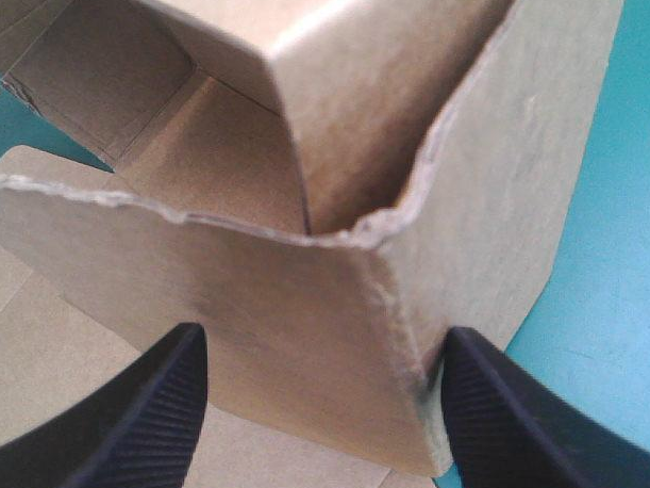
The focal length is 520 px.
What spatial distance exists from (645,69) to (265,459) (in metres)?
0.27

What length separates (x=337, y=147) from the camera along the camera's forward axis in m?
0.08

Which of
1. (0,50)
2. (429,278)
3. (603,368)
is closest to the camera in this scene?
(429,278)

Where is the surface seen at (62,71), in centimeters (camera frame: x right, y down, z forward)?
(-17.1, -11.2, 33.8)

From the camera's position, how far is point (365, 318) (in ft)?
0.29

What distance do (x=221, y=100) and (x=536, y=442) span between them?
0.34 meters

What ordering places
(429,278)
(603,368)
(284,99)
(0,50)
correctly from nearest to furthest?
(284,99), (429,278), (603,368), (0,50)

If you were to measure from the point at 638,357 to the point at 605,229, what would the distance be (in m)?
0.06

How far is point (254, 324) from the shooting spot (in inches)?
4.74

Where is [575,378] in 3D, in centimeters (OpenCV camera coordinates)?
(10.4, 5.6, 22.4)

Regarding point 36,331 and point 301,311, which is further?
point 36,331

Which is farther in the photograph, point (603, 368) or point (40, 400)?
point (40, 400)

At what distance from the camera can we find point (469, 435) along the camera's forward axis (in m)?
0.11

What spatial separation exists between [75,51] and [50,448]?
33.3cm

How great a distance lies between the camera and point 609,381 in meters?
0.22

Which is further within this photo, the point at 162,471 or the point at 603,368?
the point at 603,368

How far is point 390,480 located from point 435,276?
17.1 centimetres

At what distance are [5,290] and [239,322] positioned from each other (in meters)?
0.32

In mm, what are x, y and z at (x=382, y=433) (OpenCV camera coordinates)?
(18, 58, 164)

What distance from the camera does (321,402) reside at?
6.41 inches

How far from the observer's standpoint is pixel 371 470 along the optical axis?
0.24 meters

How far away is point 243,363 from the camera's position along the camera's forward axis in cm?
16.1

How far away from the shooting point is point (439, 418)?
5.71 inches
